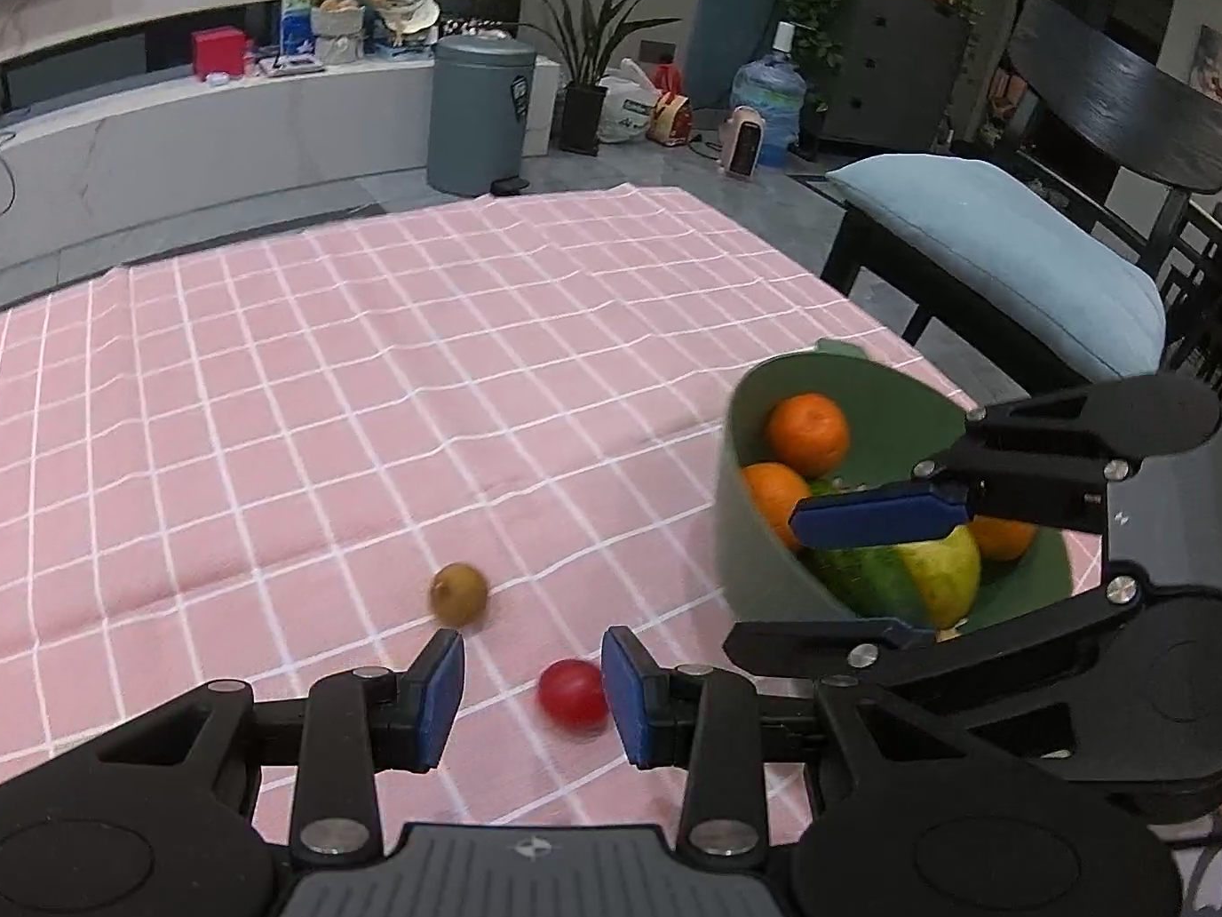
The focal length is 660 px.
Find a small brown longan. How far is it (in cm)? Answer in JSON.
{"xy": [456, 592], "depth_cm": 27.2}
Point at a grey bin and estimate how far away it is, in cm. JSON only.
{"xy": [481, 75], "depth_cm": 135.0}
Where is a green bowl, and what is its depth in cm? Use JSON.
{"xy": [900, 419], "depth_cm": 34.0}
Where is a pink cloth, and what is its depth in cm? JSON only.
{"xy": [121, 491], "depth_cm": 30.7}
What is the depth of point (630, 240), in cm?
57.3
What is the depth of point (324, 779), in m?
0.070
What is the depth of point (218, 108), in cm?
126.4
